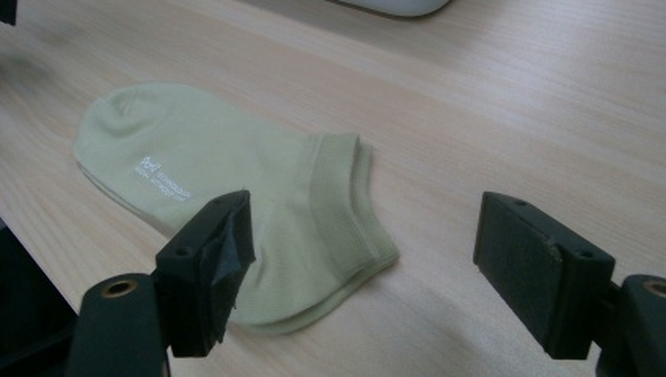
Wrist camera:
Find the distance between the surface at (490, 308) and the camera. Roughly 12.8 cm
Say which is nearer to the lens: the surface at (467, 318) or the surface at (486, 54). The surface at (467, 318)
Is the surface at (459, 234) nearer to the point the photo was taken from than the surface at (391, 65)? Yes
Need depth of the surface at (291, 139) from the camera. Roughly 18.9 cm
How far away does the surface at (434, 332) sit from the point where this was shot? Roughly 12.6 cm
